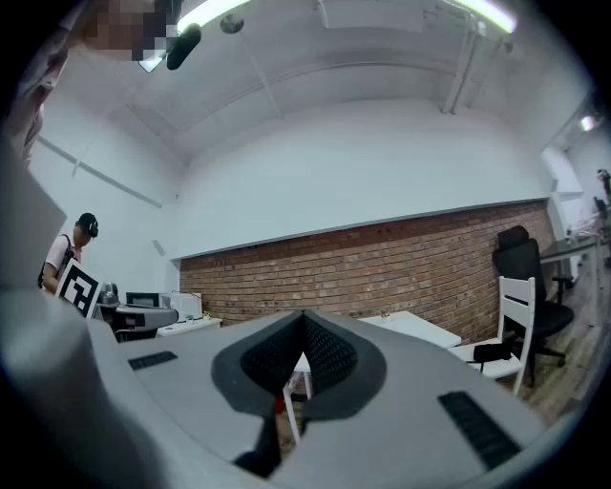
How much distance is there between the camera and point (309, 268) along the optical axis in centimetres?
111.9

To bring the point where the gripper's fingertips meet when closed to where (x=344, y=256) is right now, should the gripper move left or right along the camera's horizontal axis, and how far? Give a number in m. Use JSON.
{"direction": "right", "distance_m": 0.285}

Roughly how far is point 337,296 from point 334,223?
0.541m

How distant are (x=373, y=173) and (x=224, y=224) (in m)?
1.401

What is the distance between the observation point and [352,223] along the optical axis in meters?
0.984

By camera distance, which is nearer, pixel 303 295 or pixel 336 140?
pixel 303 295

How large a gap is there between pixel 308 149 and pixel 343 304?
1.402 meters

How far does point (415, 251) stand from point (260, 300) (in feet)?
4.325

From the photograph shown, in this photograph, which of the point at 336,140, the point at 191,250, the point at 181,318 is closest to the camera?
the point at 181,318

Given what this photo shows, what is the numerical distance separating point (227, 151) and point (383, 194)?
6.431ft

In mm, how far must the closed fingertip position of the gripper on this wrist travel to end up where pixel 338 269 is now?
999

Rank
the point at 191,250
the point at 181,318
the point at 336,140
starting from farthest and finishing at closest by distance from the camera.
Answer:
the point at 191,250 > the point at 336,140 > the point at 181,318

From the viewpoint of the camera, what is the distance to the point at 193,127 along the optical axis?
4.599 ft

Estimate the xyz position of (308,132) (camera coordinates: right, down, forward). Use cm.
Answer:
(1.1, -118.1, 132.6)

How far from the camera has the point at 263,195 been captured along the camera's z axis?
1.231 metres

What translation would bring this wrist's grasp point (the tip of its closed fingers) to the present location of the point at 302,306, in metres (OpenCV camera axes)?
(-0.037, 0.441, 0.951)

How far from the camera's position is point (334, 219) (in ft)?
3.355

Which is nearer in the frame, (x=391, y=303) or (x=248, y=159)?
(x=391, y=303)

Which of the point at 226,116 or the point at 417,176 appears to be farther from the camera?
the point at 226,116

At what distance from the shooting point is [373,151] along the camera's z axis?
3.576 feet

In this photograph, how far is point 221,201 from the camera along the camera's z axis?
1360 mm

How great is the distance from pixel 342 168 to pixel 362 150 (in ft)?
0.932

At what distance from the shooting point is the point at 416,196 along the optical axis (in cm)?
91.3

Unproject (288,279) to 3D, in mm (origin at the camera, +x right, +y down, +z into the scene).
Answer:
(-154, 301, 1137)

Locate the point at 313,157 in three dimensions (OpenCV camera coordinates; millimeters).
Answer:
(53, -785, 1213)

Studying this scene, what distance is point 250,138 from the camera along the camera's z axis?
1.542m

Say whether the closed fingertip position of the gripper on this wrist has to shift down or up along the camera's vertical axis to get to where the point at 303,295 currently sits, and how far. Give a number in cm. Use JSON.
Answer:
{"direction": "down", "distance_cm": 36.2}
